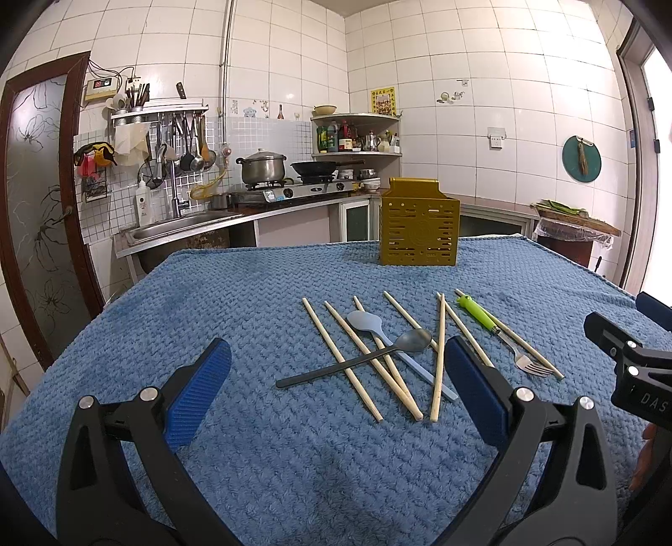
Q1. Of the corner shelf at (357,138) and the pale blue spoon at (380,332), which lies nearer to the camera?
A. the corner shelf
B. the pale blue spoon
A1. B. the pale blue spoon

Q2. Please report the distance between the lens and point (149,195).
A. 191.3 centimetres
B. 108.6 centimetres
A2. B. 108.6 centimetres

Q3. How much farther from the camera is the pot at (263,168) than point (208,319)?
A. 160.4 centimetres
B. 272.3 centimetres
C. 462.2 centimetres
D. 94.5 centimetres
A3. D. 94.5 centimetres

Q4. Quick one: depth of the dark spoon at (357,359)?
A. 49.1 centimetres
B. 34.3 centimetres
C. 24.0 centimetres
A4. C. 24.0 centimetres

Q5. So how far away from us is the wok at (319,168) in this picture?
A. 112.0 centimetres
B. 220.7 centimetres
C. 157.2 centimetres
D. 79.8 centimetres
A5. C. 157.2 centimetres

Q6. What's the camera depth reading for the blue towel at (252,302)?
A. 17.7 centimetres
B. 36.9 centimetres
A6. B. 36.9 centimetres

Q7. Which is at less depth: the green handle at (498,329) or the yellow slotted utensil holder at (418,222)?
A. the yellow slotted utensil holder
B. the green handle
A7. B. the green handle

Q8. whether point (500,300) is farther from the viewer than point (466,365)
A. Yes
B. No
A8. A. Yes

